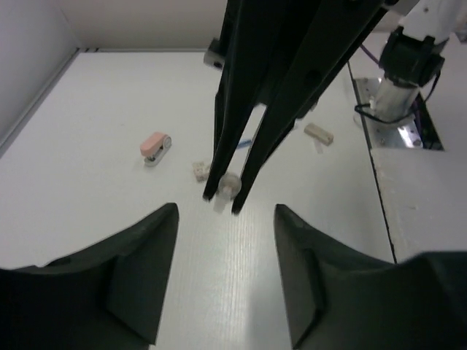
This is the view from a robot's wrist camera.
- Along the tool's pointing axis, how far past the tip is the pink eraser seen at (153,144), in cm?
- ~27.7 cm
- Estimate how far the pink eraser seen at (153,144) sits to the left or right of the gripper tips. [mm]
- left by 135 mm
